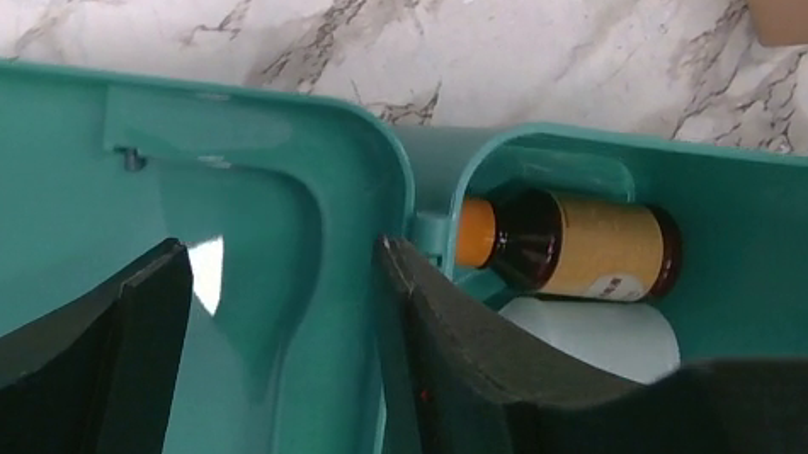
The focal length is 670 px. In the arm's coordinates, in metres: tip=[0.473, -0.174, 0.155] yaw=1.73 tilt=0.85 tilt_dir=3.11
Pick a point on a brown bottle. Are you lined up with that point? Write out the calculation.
Brown bottle: at (550, 244)
Spot straight below the gripper: (226, 198)
Offset right in the image ≈ 0.123 m
Offset up in the image ≈ -0.018 m
Image right, in the arm's axes = (cos(yaw), sin(yaw)) = (cos(1.73), sin(1.73)) = (-0.159, 0.987)
Image up, in the arm's axes = (-sin(yaw), cos(yaw)) = (-0.987, -0.159)
Move = offset right × image right + offset up × image up = 0.123 × (-0.159, 0.987) + (-0.018) × (-0.987, -0.159) = (-0.002, 0.124) m
New position = tip + move = (0.473, -0.174) + (-0.002, 0.124) = (0.471, -0.050) m
Distance to move = √((-0.002)² + 0.124²) = 0.124 m
Lined up (within 0.02 m)? 0.124 ≥ 0.02, so no
